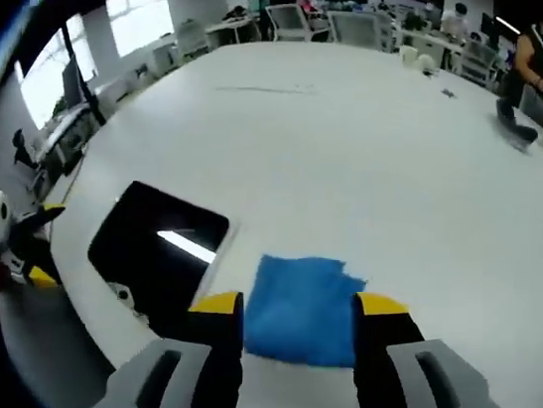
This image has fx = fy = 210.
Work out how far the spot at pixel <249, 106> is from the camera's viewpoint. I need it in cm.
Roughly 39.1 centimetres from the viewpoint.
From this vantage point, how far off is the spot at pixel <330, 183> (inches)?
Close to 9.7 inches.
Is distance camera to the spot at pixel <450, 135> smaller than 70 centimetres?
Yes
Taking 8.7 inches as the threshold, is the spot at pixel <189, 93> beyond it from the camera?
Yes
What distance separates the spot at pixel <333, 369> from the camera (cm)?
I'd say 13.1 centimetres.
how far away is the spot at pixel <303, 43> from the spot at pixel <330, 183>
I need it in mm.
Around 896 millimetres.
